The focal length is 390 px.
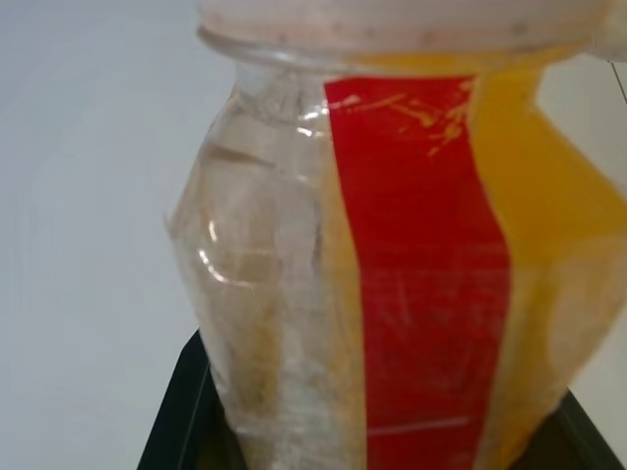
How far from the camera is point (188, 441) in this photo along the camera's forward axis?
2.30 inches

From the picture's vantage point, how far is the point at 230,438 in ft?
0.209

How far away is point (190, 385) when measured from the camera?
6.3 centimetres

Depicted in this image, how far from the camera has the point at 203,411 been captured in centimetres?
6.0

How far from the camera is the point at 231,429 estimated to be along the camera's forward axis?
0.211 ft
